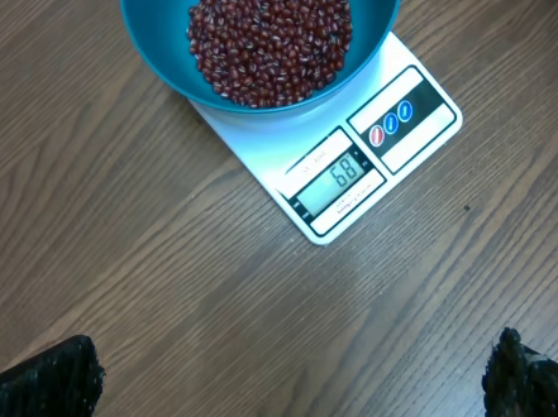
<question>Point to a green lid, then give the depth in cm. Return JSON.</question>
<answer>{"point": null, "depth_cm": null}</answer>
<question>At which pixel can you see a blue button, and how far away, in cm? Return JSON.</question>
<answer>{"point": [392, 119], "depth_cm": 31}</answer>
